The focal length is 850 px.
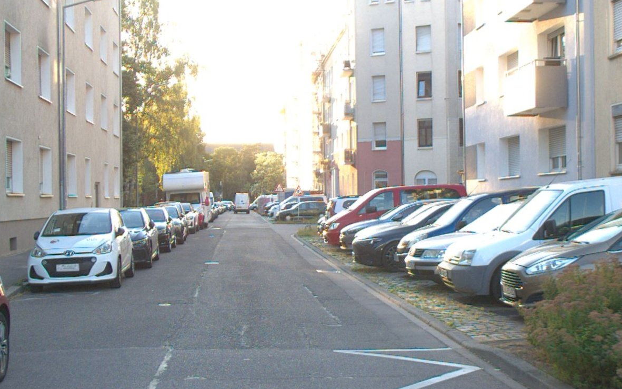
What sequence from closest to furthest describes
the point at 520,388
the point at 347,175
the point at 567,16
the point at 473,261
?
the point at 520,388
the point at 473,261
the point at 567,16
the point at 347,175

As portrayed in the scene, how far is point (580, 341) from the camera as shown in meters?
6.84

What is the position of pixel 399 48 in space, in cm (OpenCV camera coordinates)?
(680, -1068, 6486)

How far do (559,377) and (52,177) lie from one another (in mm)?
25041

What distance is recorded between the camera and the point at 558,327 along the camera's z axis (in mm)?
7354

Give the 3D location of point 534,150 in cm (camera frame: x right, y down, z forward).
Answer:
(706, -132, 2668)

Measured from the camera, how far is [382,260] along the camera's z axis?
19018mm

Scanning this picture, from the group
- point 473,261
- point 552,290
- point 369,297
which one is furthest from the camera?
point 369,297

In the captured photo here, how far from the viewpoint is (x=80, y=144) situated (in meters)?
34.5

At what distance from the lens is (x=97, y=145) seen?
126ft

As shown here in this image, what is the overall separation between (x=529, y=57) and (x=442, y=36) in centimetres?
3724

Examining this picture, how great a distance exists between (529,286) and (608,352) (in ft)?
13.1

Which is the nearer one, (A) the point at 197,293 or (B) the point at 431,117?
(A) the point at 197,293

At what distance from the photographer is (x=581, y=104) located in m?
22.7

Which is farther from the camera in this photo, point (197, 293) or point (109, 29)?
point (109, 29)

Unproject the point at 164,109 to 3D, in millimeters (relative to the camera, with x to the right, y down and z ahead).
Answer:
(-10459, -5778, 61014)

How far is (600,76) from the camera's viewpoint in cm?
2217

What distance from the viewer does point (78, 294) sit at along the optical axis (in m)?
15.6

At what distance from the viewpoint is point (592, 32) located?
2252cm

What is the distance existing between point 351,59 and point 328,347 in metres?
61.7

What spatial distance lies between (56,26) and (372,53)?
126ft

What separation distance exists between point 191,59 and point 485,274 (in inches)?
2136
